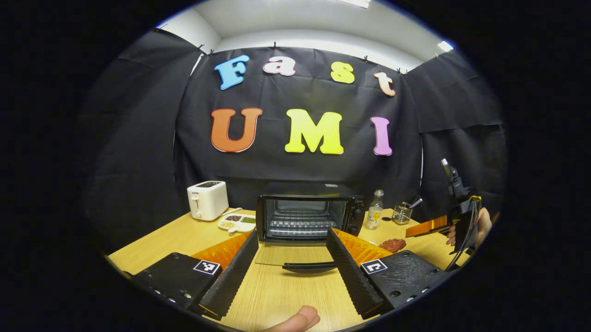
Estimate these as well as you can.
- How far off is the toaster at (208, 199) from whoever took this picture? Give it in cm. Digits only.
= 49.6
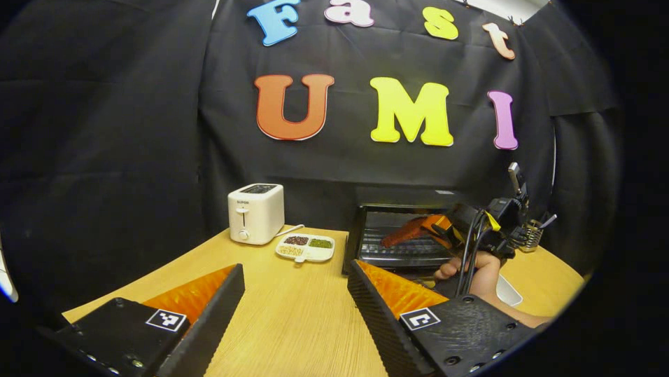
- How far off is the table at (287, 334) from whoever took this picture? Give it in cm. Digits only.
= 27.8
